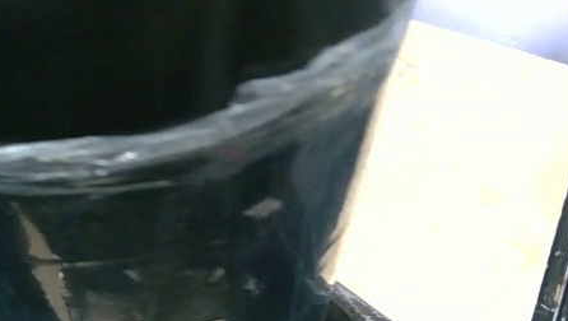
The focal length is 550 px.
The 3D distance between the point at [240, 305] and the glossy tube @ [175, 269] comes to 13 millimetres.
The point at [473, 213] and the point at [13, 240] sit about 488 millimetres from each other.
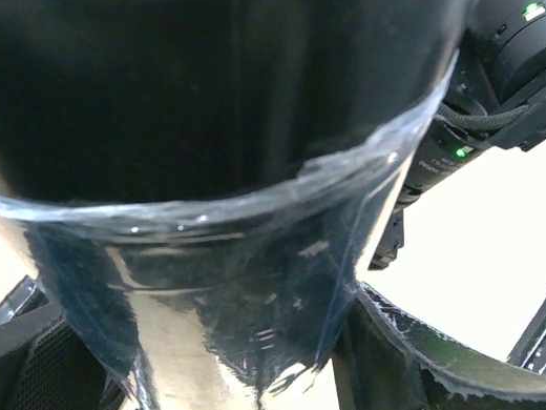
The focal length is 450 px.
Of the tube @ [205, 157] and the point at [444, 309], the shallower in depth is the tube @ [205, 157].
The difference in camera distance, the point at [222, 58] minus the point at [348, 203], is -22 millimetres.
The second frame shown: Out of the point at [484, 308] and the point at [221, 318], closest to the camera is the point at [221, 318].
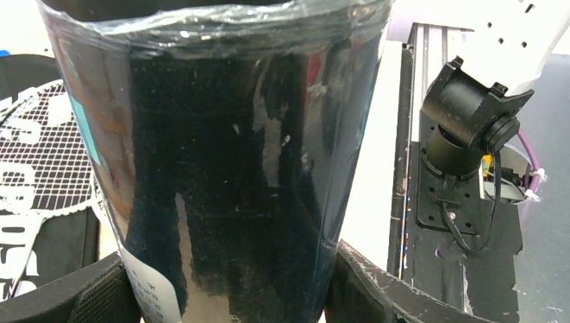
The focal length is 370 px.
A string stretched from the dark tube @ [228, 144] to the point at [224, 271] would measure 30 millimetres.
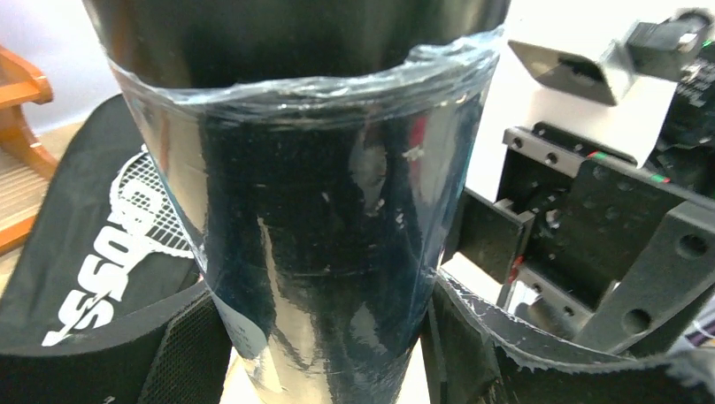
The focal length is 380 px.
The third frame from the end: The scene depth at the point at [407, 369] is 85 millimetres.
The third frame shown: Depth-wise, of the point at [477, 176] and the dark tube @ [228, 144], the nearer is the dark tube @ [228, 144].
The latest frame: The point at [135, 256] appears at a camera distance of 449 millimetres.
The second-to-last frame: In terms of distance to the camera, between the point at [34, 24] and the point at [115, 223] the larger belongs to the point at [34, 24].
